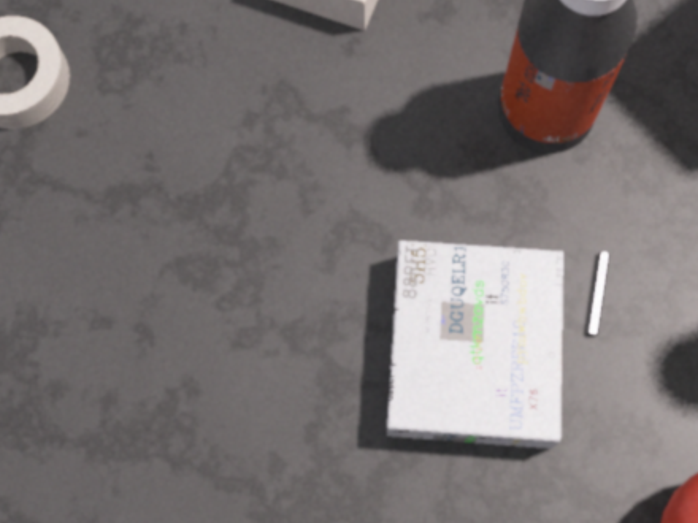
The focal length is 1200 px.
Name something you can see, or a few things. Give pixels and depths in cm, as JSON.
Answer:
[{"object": "bottle", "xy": [570, 43], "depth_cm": 47.3}]

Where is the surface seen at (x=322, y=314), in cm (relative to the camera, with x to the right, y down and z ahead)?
(-1.2, 2.5, 55.9)

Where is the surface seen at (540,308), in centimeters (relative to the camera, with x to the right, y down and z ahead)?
(8.4, 2.0, 53.0)

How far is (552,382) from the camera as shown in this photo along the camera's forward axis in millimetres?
521

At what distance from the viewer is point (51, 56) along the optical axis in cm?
57.6

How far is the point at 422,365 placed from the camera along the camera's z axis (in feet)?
1.721

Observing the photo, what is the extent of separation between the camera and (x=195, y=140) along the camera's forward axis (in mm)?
583

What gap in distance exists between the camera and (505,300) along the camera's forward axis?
0.531 meters

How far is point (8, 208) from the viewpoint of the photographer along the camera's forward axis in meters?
0.576

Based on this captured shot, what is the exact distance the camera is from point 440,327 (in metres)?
0.529

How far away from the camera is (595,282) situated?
55.7 centimetres
